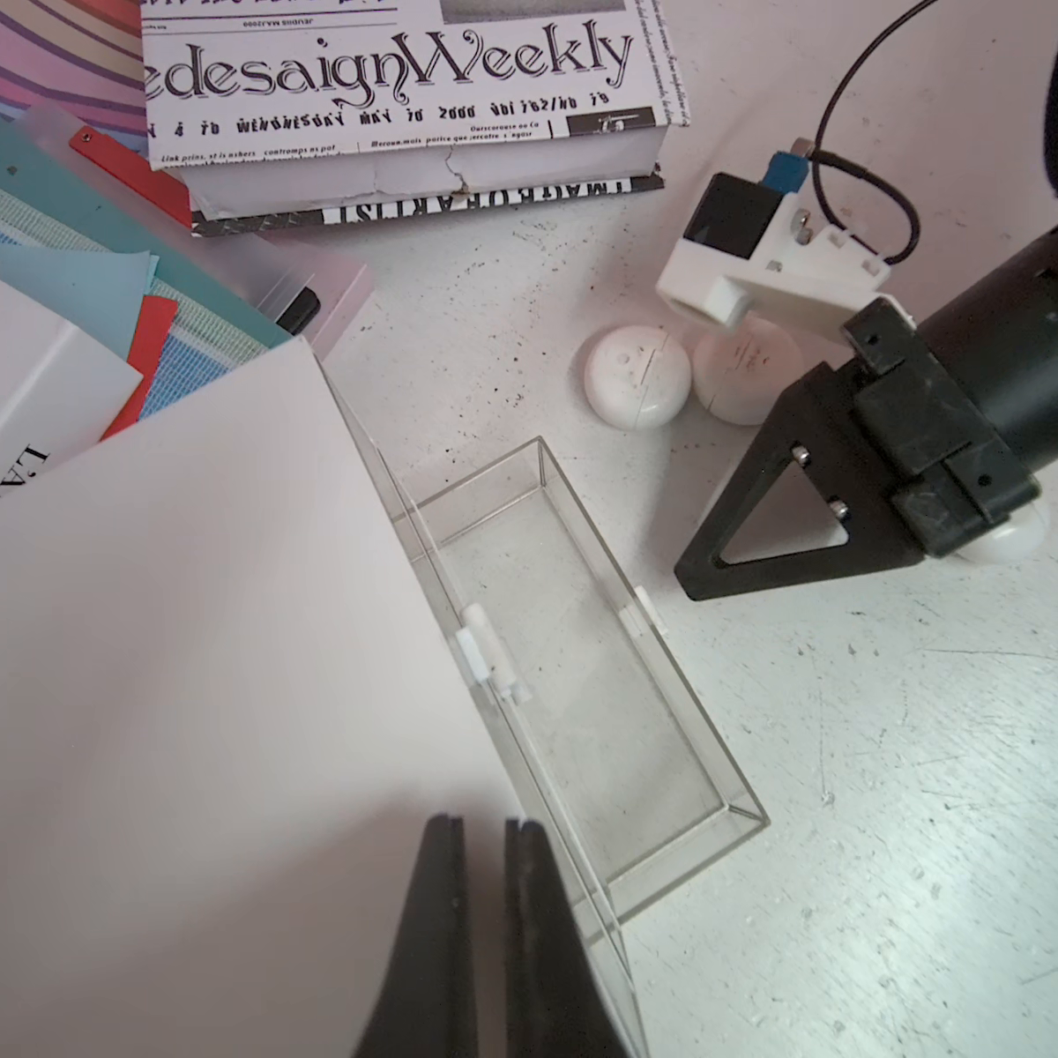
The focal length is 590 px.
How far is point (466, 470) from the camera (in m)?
0.29
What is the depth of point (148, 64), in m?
0.27
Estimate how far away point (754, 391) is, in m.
0.27
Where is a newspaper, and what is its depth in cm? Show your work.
Position in the image: (271, 78)
Edge pixels: (146, 84), (671, 53)
Span in the image = √((671 − 146)² + (84 − 53)²) = 526 px
Real span ≈ 25.0 cm
Depth = focal length × real span / span in the image = 590 × 25.0 / 526 = 28.0 cm
